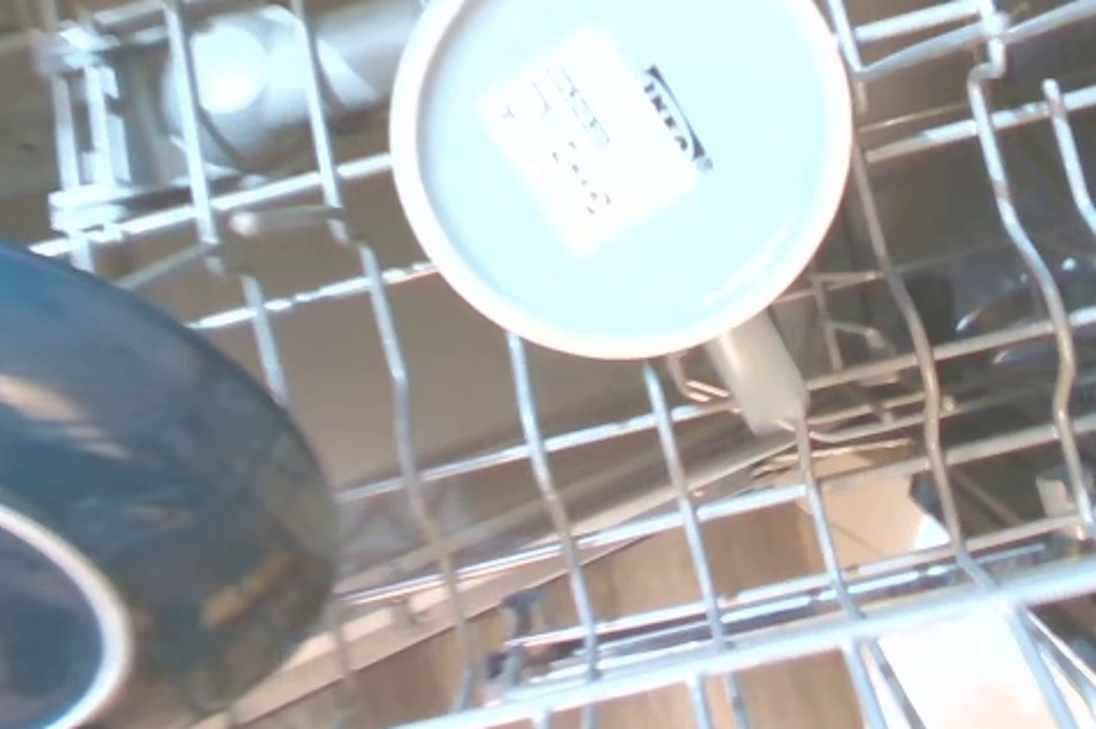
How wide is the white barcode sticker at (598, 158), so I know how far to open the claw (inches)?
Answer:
Looks like 1 in.
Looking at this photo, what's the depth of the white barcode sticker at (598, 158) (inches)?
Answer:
Somewhere near 9 in.
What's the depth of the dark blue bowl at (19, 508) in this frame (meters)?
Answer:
The camera is 0.26 m from the dark blue bowl at (19, 508).
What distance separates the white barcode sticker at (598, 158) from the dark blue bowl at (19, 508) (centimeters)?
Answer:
~13 cm
